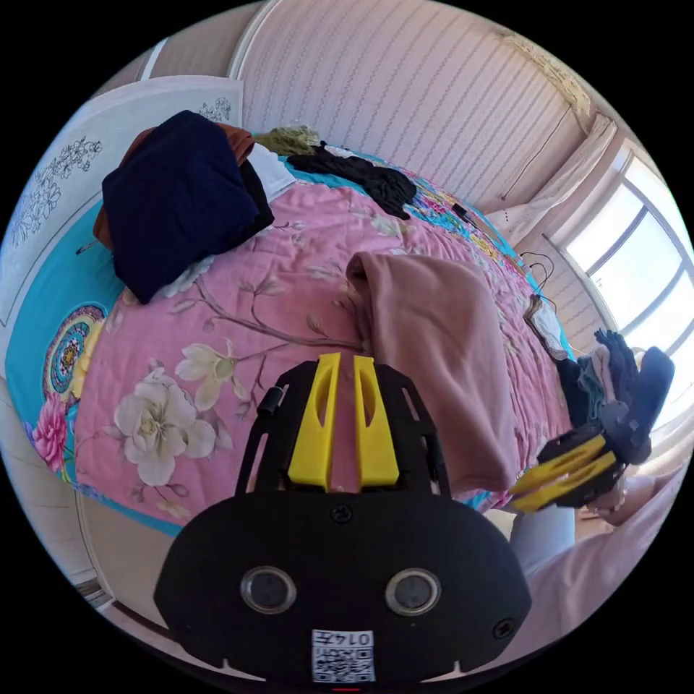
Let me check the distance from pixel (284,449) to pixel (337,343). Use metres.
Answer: 0.191 metres
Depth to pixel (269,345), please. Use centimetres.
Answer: 21.8 centimetres
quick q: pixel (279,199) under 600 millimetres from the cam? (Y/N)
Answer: Y
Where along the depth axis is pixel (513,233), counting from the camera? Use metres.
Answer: 1.358 metres
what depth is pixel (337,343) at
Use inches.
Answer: 9.9 inches
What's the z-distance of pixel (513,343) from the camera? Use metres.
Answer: 0.446 metres
